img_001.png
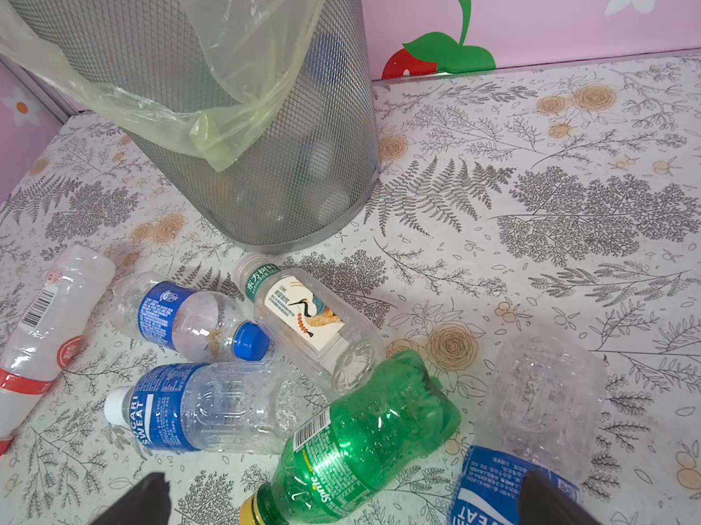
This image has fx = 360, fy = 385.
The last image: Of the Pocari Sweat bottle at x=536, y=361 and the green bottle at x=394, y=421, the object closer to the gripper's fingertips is the green bottle.
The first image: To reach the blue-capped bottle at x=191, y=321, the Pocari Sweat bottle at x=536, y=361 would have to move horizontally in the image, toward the left.
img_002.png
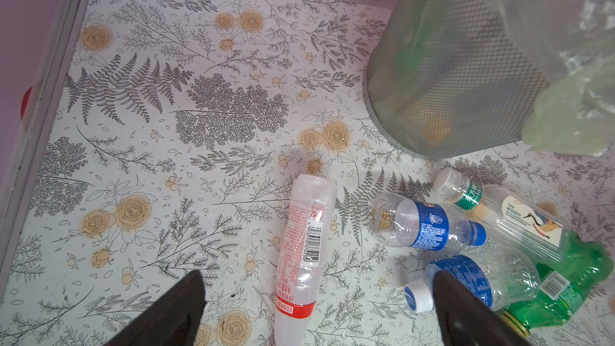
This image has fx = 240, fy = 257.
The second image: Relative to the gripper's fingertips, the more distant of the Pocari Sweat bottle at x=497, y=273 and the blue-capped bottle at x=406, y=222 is the Pocari Sweat bottle.
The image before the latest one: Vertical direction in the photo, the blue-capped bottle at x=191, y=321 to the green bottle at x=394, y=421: down.
